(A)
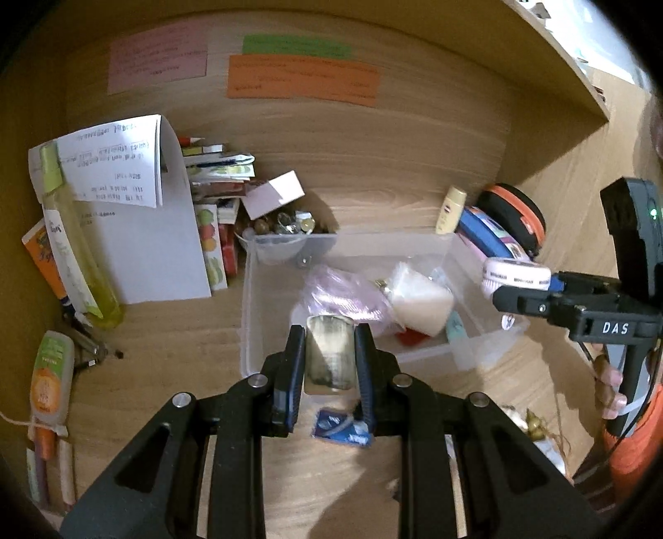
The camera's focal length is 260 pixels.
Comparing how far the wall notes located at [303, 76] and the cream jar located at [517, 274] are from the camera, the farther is the wall notes.
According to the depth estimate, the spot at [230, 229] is 279 mm from the camera.
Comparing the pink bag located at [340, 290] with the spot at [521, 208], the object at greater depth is the spot at [521, 208].
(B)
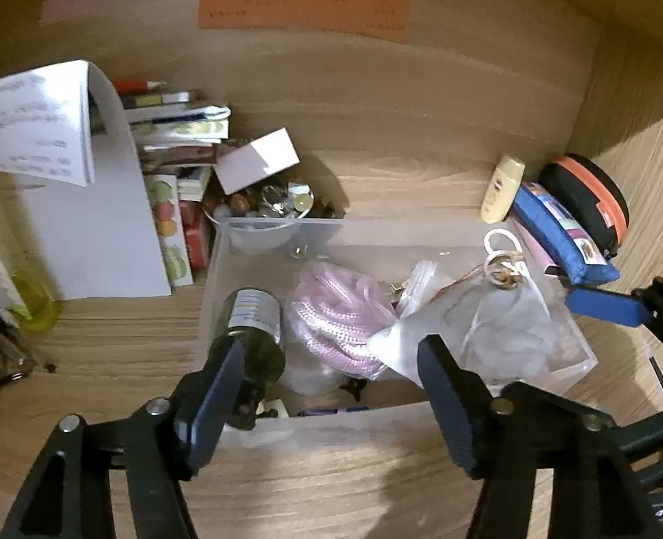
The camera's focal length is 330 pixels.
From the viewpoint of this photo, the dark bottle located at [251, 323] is 161 mm away.
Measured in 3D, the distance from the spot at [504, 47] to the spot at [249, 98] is 306 mm.
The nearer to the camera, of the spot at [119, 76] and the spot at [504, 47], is the spot at [119, 76].
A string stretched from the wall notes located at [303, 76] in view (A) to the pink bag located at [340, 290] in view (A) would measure 275 mm.
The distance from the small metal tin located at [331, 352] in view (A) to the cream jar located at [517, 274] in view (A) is 134 mm.
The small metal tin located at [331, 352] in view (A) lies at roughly 116 mm from the camera.
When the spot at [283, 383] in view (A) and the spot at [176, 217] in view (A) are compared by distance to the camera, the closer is the spot at [283, 383] in view (A).
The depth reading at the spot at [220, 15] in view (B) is 223 mm.
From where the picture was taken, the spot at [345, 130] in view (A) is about 328 mm away.
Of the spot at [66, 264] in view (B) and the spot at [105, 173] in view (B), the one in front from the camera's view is the spot at [105, 173] in view (B).
